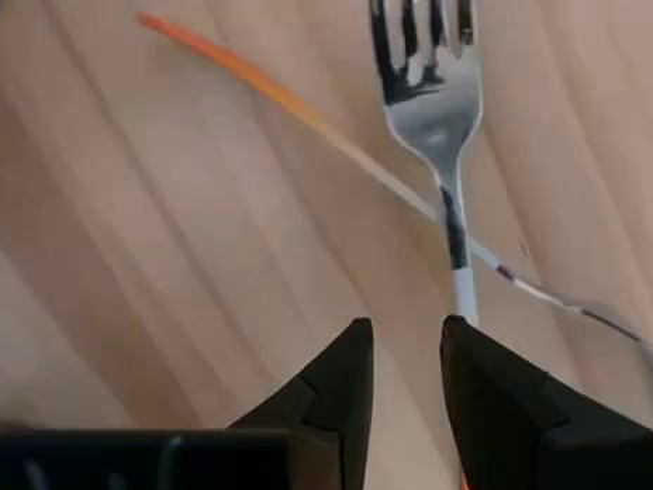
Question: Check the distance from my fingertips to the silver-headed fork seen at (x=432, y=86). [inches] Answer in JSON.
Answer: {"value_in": 2.5}

